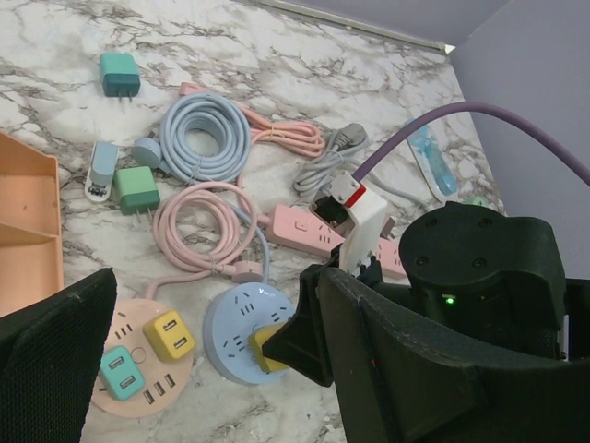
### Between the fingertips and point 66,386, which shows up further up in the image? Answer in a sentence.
The fingertips are further up in the image.

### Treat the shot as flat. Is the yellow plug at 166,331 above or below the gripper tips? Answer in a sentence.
The yellow plug at 166,331 appears below the gripper tips in the shot.

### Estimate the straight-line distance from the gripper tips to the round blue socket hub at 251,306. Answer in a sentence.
The gap from the gripper tips to the round blue socket hub at 251,306 is around 29.9 cm.

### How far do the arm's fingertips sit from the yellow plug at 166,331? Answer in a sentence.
The Euclidean distance from the gripper fingertips to the yellow plug at 166,331 is 21.9 cm.

